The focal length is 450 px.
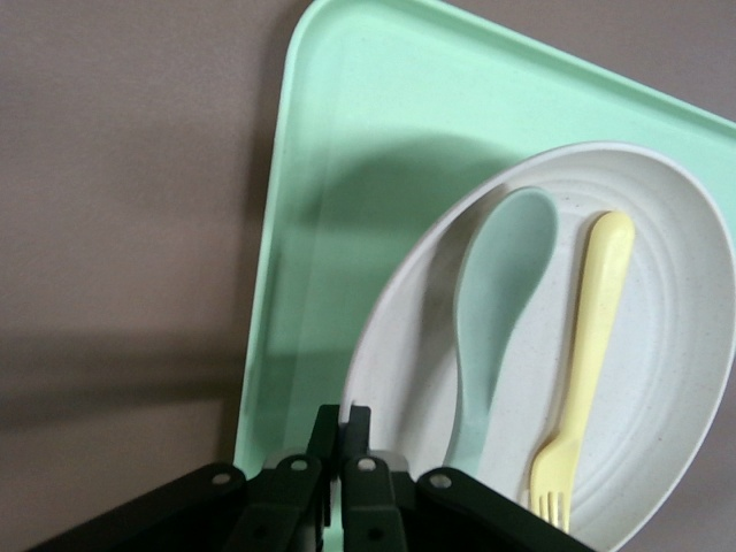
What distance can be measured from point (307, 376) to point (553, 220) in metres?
0.122

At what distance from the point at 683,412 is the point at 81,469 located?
26.1 centimetres

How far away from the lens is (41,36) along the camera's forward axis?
134 mm

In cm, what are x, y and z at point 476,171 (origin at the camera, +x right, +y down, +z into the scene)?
(4.9, -5.1, 20.8)

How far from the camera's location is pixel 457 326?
0.495 feet

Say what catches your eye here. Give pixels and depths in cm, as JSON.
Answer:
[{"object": "plate", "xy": [667, 381], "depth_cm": 20.4}, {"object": "fork", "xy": [587, 358], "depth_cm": 18.8}]

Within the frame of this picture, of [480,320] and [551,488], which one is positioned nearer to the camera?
[480,320]

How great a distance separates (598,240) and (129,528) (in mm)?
174

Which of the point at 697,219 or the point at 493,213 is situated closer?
the point at 493,213

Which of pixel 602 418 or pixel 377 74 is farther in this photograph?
pixel 602 418

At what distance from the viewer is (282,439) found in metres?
0.206

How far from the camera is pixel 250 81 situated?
0.528 ft

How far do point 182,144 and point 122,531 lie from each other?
0.122m

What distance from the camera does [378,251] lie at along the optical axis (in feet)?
0.649

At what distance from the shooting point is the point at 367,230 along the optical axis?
0.634 feet

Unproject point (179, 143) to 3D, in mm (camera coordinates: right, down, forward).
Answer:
(-68, -49, 157)

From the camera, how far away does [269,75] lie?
16.3 cm

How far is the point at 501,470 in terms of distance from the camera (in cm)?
19.6
